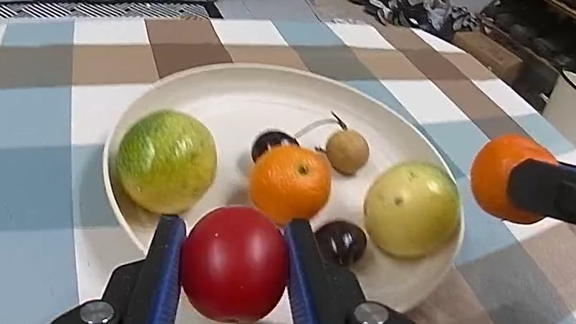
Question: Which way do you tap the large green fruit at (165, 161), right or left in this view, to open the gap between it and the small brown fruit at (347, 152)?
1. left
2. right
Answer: 1

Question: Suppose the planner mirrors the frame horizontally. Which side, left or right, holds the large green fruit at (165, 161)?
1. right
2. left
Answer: 1

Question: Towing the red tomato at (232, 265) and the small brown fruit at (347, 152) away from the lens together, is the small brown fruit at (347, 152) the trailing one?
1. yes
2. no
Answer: 2

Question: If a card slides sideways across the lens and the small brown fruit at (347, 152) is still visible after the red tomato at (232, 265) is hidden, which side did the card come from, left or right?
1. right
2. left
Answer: 2

